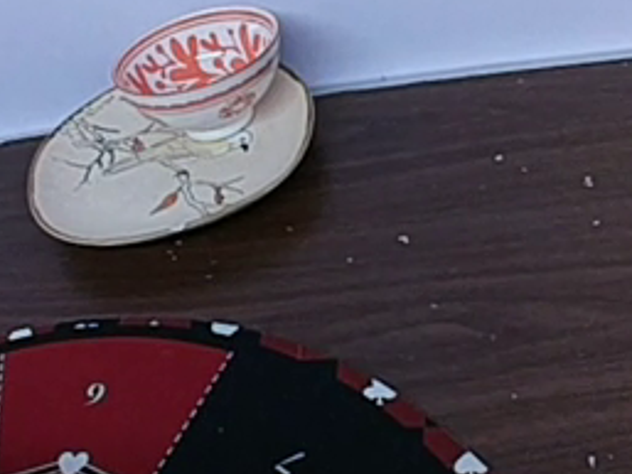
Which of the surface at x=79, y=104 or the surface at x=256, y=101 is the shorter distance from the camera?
the surface at x=256, y=101

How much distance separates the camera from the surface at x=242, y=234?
0.495 meters

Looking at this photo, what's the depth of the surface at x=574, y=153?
0.487 meters

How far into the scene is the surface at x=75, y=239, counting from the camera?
0.492 meters

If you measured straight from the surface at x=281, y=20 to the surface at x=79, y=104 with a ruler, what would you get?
0.179 meters

